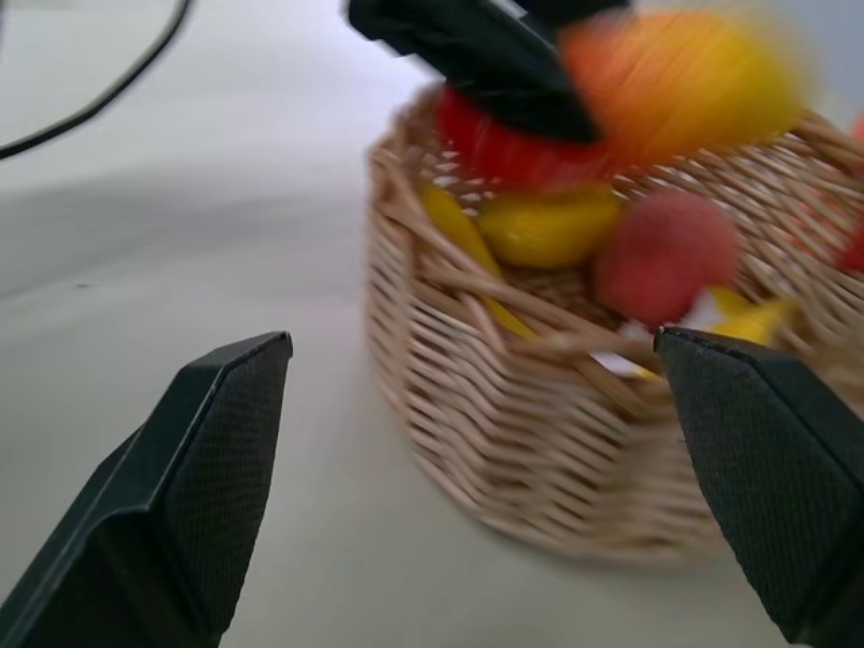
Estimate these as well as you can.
What's the range from the camera to the small yellow fruit at (x=548, y=226) (m)? Answer in JSON.
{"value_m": 0.249}
Where in the image can you see a pink round fruit? Answer in JSON.
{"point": [663, 254]}
